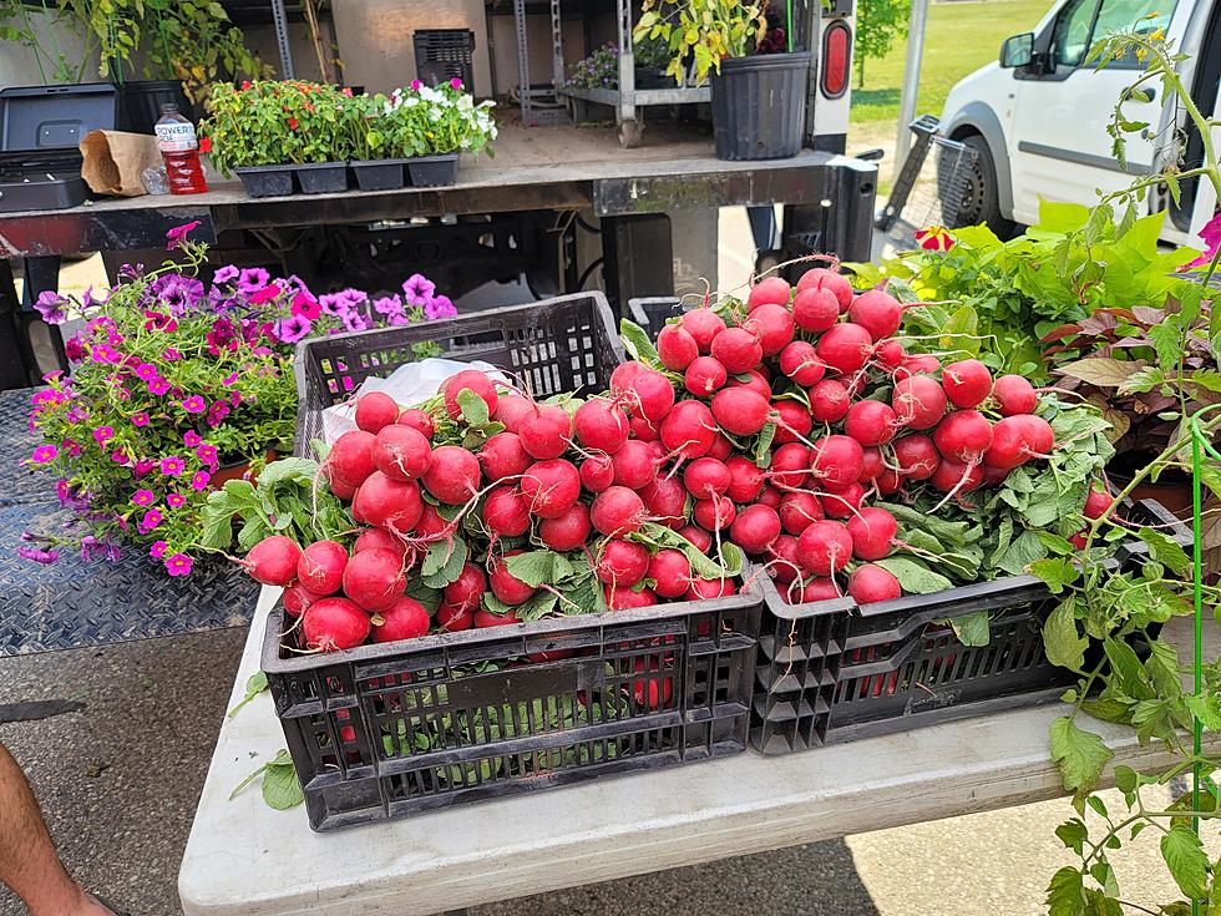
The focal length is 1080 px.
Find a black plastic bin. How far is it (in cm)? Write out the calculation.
Position in the image: (907, 657)
Edge pixels: (754, 698), (1187, 541)
Apparent size = √((1187 − 754)² + (698 − 541)²) = 461 px
Real size ≈ 41.6 cm
Depth = focal length × real size / apparent size = 1080 × 41.6 / 461 = 97.5 cm
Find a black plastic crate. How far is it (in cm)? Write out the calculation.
Position in the image: (512, 707)
Edge pixels: (288, 740), (751, 669)
Apparent size = √((751 − 288)² + (740 − 669)²) = 468 px
Real size ≈ 40.0 cm
Depth = focal length × real size / apparent size = 1080 × 40.0 / 468 = 92.3 cm
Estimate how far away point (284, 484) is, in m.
0.985
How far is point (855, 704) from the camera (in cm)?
97.8
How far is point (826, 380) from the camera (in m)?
1.010
